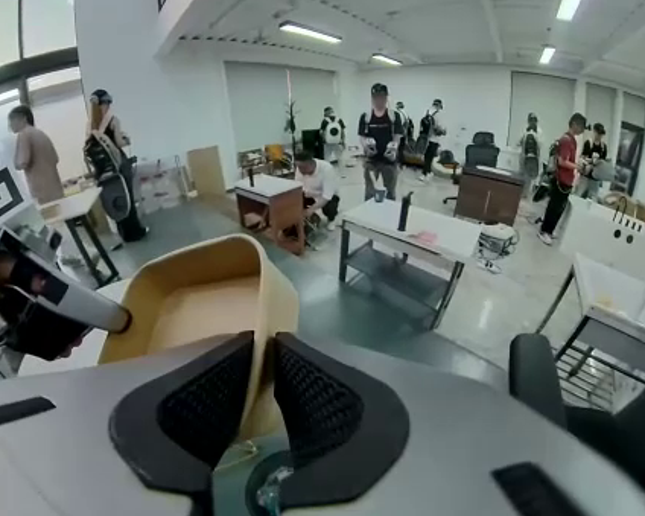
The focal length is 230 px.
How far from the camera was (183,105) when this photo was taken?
9.321 feet

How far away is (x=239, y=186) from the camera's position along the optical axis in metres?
1.964

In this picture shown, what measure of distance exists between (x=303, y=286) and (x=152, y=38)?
168.36 inches

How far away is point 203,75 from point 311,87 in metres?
2.771

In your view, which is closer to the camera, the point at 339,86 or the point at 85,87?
the point at 85,87

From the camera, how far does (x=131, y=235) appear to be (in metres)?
1.972

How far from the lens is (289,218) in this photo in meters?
2.017

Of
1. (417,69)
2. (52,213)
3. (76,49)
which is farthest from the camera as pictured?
(417,69)

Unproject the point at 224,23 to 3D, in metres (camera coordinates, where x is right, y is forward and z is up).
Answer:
(-1.238, 2.140, 3.435)

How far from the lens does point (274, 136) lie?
4575mm

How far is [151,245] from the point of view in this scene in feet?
6.196

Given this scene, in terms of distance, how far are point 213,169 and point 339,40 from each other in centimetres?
318.1

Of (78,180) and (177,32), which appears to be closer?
(177,32)

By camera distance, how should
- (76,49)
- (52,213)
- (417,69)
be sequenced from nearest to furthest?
(52,213) < (76,49) < (417,69)

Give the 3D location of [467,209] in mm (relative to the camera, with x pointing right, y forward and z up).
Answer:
(1944, 2919, 577)

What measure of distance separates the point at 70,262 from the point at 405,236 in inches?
116.90

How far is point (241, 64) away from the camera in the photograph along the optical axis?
129.60 inches

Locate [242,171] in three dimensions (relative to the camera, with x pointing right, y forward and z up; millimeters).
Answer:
(-1589, 4282, 1767)

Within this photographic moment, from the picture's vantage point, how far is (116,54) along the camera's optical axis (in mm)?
1679

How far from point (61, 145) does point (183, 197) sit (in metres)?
2.227

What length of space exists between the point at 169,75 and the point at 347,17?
9.847 ft

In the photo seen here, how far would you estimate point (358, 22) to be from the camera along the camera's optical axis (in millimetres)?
2624

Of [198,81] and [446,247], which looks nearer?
[446,247]
